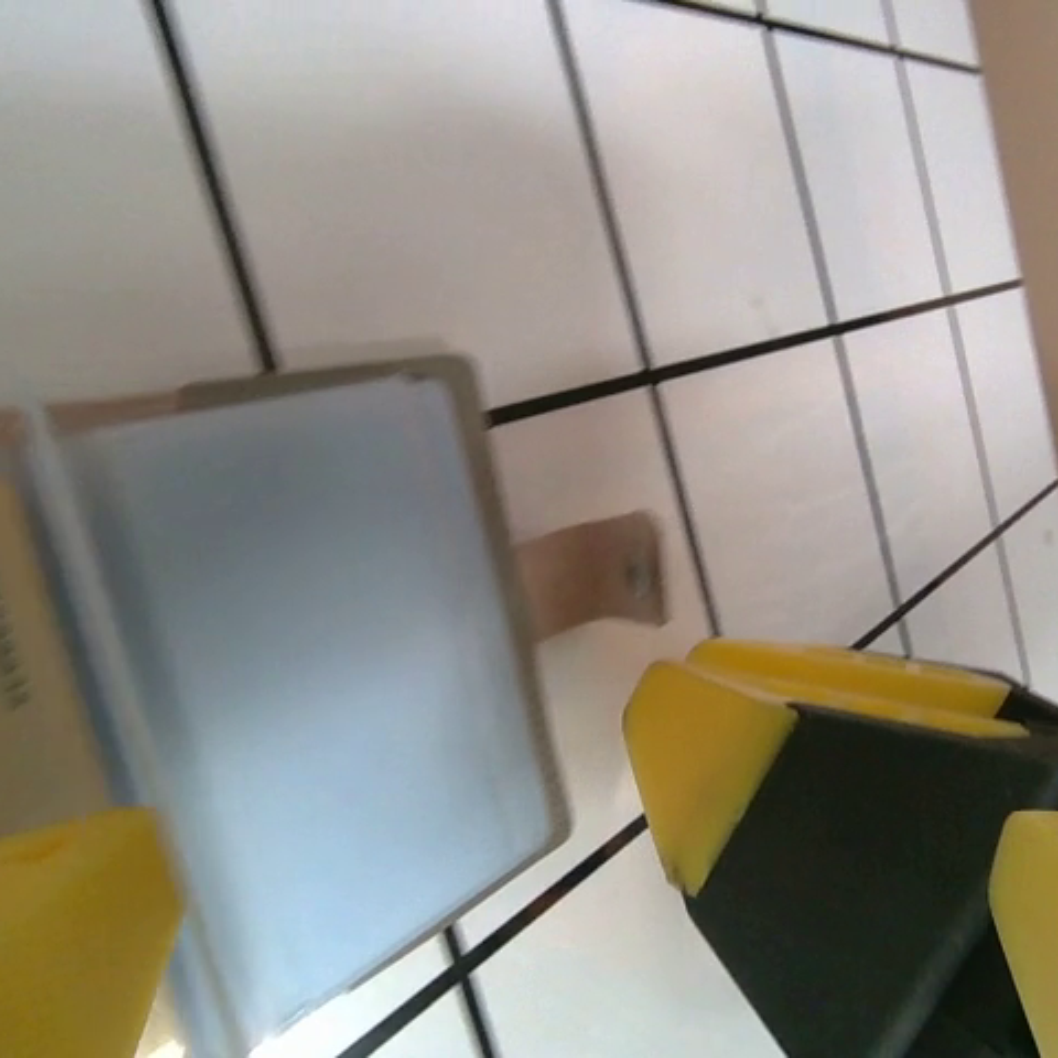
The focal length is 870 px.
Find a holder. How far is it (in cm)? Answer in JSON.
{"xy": [503, 552], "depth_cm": 17.7}
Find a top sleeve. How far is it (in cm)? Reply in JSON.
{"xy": [294, 662], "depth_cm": 13.9}
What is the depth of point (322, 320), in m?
0.16
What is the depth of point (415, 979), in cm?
15.9
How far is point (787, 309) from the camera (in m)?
0.27
